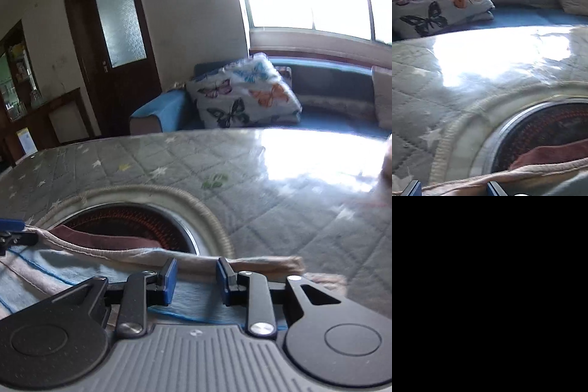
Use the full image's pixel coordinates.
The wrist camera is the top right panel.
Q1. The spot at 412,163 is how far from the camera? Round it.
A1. 19 centimetres

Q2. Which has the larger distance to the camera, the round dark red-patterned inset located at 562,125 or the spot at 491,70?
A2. the spot at 491,70

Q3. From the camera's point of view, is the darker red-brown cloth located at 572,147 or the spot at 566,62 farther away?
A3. the spot at 566,62

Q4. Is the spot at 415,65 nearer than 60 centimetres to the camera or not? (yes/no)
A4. yes

